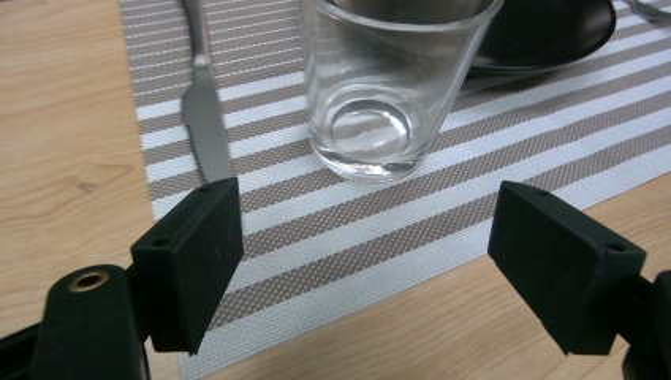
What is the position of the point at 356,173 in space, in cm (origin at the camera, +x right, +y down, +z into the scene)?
(1.0, -0.8, 16.8)

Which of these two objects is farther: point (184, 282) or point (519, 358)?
point (519, 358)

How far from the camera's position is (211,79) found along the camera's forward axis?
0.21 metres

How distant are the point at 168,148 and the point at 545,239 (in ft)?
0.57

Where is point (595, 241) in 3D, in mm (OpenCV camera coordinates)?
(52, 10, 68)

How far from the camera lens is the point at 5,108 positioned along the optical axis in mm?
193

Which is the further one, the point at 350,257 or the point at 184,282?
the point at 350,257

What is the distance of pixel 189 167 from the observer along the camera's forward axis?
0.571 feet

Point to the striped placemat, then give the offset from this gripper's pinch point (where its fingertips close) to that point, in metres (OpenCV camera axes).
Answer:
(443, 198), offset (0.044, -0.003, 0.056)

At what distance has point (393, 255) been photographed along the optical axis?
0.15 m

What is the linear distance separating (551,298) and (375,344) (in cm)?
7.1

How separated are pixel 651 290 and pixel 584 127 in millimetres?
175

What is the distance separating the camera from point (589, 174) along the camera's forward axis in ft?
0.60

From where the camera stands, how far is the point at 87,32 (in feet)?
0.78

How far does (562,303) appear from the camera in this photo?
0.07 meters

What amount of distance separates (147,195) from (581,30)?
0.28 metres

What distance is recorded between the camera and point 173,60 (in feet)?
0.73

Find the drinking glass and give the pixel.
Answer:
(391, 83)

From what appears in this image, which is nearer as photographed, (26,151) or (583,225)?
(583,225)
